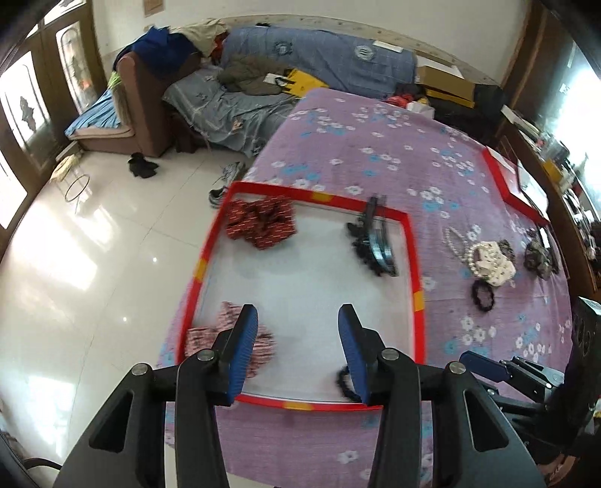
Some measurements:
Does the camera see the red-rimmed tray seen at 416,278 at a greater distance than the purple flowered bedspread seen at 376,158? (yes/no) No.
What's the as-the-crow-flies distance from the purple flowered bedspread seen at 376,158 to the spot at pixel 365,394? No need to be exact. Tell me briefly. roughly 45 cm
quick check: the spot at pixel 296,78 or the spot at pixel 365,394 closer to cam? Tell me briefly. Going with the spot at pixel 365,394.
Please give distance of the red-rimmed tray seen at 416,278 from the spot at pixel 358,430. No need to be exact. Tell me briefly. Just about 20 cm.
